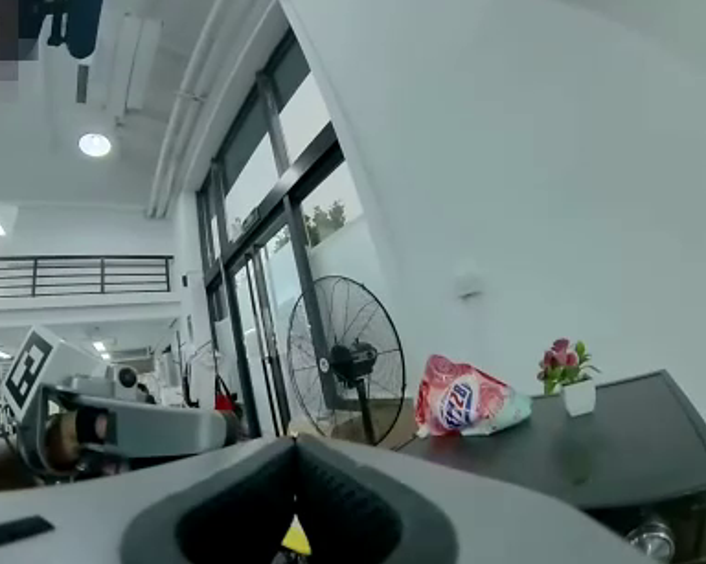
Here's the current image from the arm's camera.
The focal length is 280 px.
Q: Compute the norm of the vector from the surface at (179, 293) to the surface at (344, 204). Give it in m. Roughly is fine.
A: 3.5 m
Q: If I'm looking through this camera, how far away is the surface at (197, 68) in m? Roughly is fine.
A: 2.5 m
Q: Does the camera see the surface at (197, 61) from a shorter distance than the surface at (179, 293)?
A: yes
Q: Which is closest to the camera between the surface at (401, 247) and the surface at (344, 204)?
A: the surface at (401, 247)
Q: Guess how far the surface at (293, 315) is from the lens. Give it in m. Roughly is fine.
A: 2.4 m
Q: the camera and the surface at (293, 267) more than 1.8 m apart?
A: yes
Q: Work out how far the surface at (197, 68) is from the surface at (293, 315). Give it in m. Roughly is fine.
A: 3.0 m
